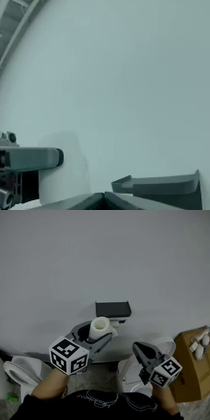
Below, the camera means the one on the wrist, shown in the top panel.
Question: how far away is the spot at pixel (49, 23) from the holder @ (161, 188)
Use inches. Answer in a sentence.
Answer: The Euclidean distance from the holder @ (161, 188) to the spot at pixel (49, 23) measures 44.6 inches.

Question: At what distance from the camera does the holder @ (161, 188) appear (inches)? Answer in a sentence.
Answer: In this image, the depth of the holder @ (161, 188) is roughly 8.4 inches.

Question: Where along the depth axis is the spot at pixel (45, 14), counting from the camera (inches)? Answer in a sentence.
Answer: The spot at pixel (45, 14) sits 41.4 inches from the camera.

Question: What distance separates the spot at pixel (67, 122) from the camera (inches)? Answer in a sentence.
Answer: From the lens, the spot at pixel (67, 122) is about 22.7 inches away.

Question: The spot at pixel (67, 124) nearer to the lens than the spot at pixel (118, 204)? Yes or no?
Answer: no

